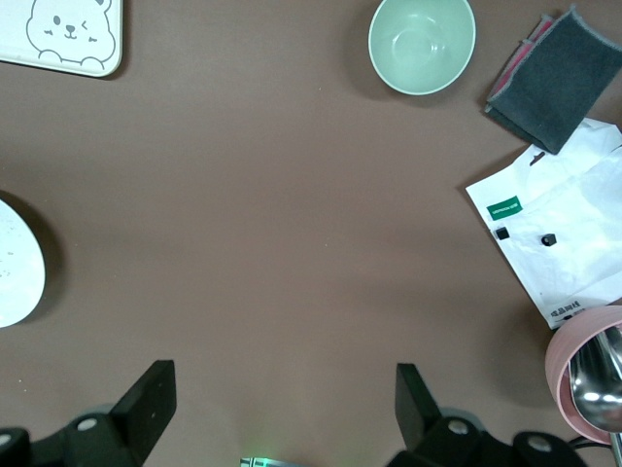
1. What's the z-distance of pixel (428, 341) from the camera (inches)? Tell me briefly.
23.0 inches from the camera.
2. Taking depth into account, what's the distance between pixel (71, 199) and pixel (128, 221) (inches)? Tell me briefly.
~3.5 inches
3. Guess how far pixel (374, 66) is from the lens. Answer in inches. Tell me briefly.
I'd say 17.2 inches.
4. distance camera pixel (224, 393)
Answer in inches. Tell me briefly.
Somewhere near 24.7 inches.
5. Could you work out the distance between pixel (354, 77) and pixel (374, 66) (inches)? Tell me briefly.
2.0 inches or so.
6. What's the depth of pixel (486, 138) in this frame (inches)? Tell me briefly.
Approximately 19.6 inches.
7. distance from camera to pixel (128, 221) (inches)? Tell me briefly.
Maybe 21.7 inches.
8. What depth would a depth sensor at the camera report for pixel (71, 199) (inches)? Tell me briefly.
It's about 21.5 inches away.
